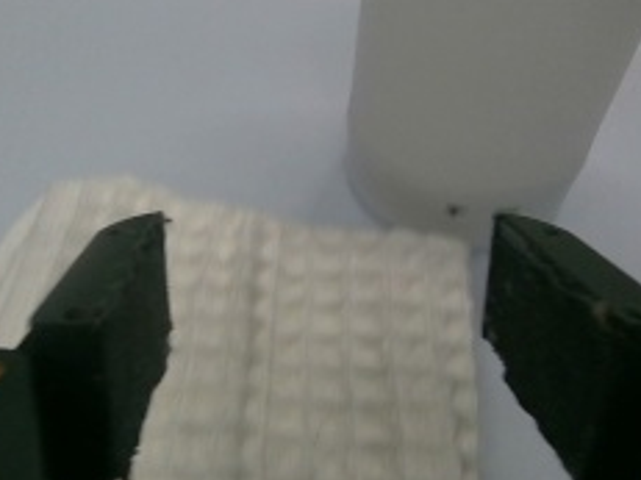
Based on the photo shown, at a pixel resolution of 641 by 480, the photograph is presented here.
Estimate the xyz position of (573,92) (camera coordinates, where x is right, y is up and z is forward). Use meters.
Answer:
(0.070, 0.041, 0.172)

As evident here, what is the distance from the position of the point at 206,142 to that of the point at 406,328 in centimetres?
11.8

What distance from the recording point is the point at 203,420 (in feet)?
0.563

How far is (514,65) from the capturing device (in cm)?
16.4

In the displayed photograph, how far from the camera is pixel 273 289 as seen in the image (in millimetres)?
205

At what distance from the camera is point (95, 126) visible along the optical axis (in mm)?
260

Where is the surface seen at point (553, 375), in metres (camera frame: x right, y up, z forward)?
(0.031, -0.018, 0.082)

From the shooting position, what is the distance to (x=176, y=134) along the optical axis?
0.257 meters

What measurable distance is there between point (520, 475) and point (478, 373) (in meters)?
0.031

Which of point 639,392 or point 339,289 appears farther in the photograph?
point 339,289

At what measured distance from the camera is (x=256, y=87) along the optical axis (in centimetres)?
27.9

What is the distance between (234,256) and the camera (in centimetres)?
21.4

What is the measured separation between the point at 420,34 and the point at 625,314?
0.379ft

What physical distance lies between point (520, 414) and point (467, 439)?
0.019 m

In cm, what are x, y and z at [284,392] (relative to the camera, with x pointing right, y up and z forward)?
(-1.1, -4.5, 17.9)

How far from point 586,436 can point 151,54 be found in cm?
27.7

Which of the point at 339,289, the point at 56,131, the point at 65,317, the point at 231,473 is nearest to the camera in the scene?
the point at 65,317

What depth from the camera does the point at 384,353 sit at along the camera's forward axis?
0.625ft

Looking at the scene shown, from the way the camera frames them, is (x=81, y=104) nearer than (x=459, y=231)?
No

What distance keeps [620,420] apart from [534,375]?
0.014 meters

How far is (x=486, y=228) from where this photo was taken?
8.20 inches

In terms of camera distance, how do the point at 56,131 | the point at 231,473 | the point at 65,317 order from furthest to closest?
the point at 56,131 > the point at 231,473 > the point at 65,317

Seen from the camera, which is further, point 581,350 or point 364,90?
point 364,90
